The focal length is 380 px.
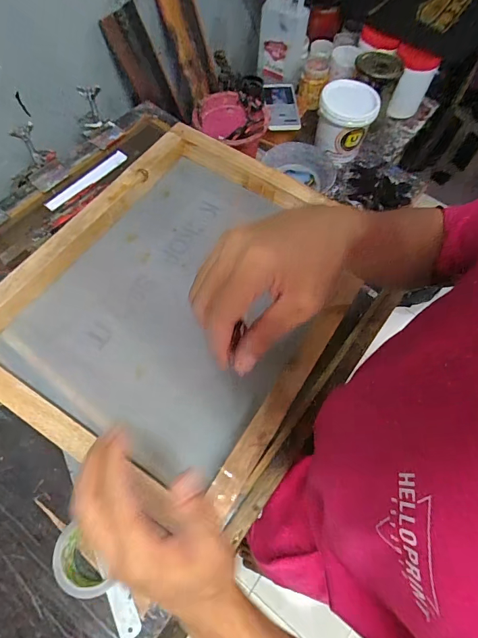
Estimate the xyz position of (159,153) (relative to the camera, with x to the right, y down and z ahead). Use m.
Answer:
(-0.128, -0.267, 0.612)

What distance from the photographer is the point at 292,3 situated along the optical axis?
76.6 centimetres

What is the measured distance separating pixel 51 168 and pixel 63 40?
289 mm

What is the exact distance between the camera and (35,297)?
528 mm

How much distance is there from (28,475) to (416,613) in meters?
0.571

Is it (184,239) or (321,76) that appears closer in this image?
(184,239)

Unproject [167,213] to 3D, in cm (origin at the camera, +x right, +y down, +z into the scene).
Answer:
(-11.8, -17.3, 62.0)

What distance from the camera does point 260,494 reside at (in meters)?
0.458

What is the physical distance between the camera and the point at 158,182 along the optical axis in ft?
2.048

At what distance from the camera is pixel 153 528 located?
0.805 ft

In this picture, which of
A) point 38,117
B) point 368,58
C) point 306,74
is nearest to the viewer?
point 38,117

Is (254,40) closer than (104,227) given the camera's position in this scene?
No

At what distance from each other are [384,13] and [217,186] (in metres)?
0.595

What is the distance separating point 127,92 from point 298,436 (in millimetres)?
755

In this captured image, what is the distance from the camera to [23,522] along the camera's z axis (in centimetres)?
55.5

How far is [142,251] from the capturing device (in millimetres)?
588

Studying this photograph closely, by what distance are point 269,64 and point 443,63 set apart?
0.390 m

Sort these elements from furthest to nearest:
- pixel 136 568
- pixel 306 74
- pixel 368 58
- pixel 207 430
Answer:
1. pixel 306 74
2. pixel 368 58
3. pixel 207 430
4. pixel 136 568

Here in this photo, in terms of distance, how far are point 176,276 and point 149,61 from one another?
1.608ft

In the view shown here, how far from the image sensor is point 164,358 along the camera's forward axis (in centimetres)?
49.4

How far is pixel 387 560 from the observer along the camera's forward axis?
0.787 ft

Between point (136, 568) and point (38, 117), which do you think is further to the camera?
point (38, 117)

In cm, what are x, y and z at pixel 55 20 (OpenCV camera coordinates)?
(-33.7, -54.6, 69.4)
